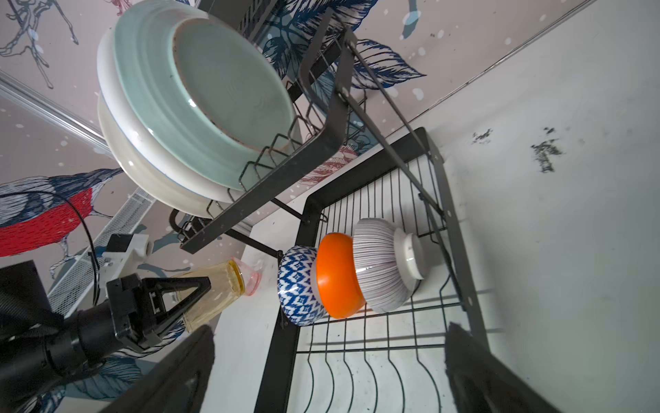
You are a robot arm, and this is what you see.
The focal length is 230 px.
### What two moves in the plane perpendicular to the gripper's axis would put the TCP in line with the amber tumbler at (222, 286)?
The gripper should go 0.165 meters left and 0.184 meters down.

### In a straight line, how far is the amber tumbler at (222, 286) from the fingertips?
Around 0.323 meters to the amber tumbler at (222, 286).

